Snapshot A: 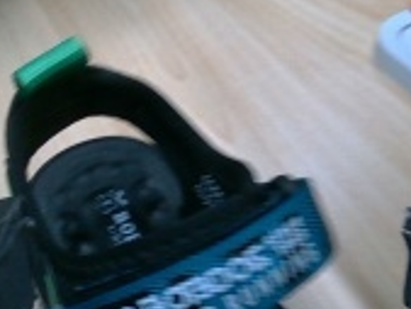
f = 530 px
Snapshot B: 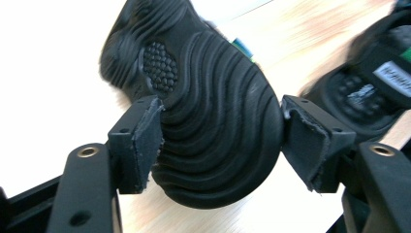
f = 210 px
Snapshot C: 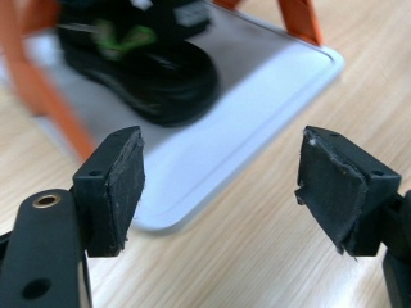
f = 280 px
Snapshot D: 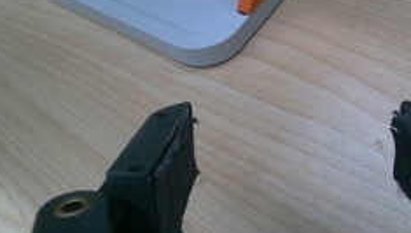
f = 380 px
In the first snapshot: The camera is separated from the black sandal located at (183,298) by 4.3 in.
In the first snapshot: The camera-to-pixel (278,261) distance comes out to 4.4 in.
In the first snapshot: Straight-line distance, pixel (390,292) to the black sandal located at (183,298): 4.4 in.
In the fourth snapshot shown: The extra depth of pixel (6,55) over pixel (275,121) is 2.3 in.
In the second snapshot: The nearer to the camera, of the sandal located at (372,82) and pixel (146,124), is pixel (146,124).
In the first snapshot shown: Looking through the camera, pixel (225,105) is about 10.2 in away.
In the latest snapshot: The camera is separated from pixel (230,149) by 6.3 in.
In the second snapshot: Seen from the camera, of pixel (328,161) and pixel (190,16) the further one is pixel (190,16).
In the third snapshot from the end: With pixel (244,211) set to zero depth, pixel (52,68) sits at 1.4 in.
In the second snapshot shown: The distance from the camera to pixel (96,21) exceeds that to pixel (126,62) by 2.8 in.
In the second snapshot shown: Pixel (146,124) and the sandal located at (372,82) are 7.4 in apart.
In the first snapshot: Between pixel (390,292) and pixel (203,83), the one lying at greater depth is pixel (203,83).
